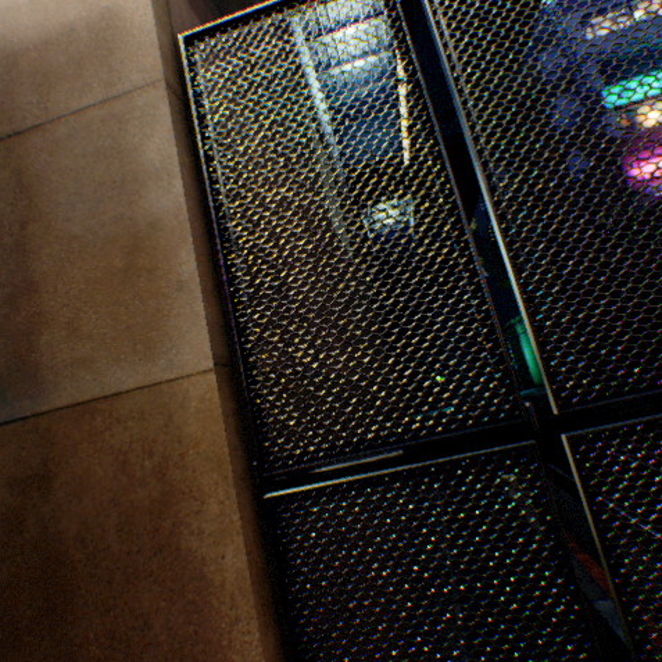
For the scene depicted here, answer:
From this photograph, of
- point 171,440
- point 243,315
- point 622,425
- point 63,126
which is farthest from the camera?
point 63,126

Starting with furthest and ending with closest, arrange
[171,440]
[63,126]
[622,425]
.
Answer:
[63,126]
[171,440]
[622,425]

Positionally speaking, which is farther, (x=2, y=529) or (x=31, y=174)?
(x=31, y=174)

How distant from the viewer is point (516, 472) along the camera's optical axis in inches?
72.7

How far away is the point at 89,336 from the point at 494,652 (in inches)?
195

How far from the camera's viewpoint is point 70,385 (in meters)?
2.14

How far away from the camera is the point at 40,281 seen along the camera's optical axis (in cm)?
224

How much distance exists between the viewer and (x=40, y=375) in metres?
2.17

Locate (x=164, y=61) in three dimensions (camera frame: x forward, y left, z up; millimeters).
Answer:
(2276, 881, 1430)

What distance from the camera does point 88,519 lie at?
2.04 meters

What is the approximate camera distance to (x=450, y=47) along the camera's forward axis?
6.88ft

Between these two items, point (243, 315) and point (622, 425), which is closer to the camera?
point (622, 425)

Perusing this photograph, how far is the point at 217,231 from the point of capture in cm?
219

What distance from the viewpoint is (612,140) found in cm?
2308

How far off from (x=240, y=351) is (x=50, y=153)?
151 centimetres

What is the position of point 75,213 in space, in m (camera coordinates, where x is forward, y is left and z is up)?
(2.24, 1.30, 0.61)

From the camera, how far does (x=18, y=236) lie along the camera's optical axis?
7.52ft

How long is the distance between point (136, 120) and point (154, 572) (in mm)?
2148

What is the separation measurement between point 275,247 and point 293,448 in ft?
5.45

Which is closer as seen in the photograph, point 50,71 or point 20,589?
point 20,589

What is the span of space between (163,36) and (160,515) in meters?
2.44

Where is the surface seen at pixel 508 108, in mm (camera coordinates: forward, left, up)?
(19224, -7901, 9921)

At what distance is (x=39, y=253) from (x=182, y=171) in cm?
86
